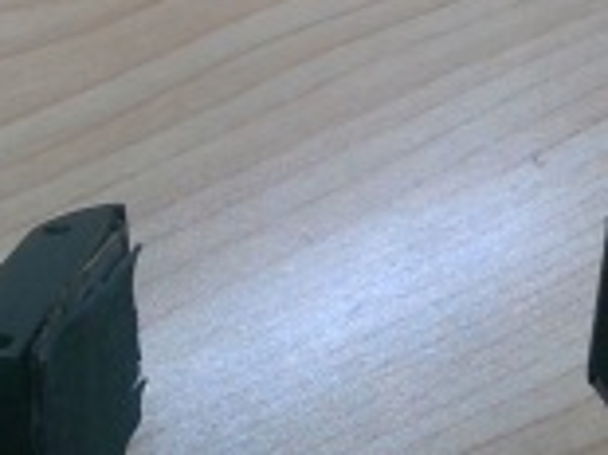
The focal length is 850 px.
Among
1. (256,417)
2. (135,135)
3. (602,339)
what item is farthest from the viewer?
(135,135)

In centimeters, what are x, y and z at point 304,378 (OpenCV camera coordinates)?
(0.0, 2.4, 13.2)

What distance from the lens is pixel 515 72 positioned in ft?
0.569

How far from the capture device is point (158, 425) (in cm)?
12.5

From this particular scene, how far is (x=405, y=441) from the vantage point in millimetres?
129

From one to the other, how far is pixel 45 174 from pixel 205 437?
0.053m

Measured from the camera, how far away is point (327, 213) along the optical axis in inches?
5.86

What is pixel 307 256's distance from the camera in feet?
0.471

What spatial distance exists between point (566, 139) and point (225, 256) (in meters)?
0.072

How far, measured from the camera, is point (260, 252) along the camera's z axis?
0.468 ft

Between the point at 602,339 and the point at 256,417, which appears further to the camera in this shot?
the point at 256,417

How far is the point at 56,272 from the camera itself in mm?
82

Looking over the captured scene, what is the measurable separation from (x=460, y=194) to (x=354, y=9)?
0.046 metres

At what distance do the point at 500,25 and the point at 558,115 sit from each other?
24mm

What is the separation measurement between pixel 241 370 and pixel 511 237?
0.055m

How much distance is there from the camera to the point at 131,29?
0.536 ft

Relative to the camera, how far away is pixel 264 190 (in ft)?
0.490

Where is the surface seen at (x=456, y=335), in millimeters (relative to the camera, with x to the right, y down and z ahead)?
(25, 18, 140)

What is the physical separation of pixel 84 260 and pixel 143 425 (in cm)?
4.8

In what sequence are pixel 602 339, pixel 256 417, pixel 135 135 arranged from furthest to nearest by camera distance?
pixel 135 135 → pixel 256 417 → pixel 602 339

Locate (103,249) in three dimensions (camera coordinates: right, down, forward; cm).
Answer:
(-2.0, 0.2, 8.7)

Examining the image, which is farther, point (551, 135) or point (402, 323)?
point (551, 135)
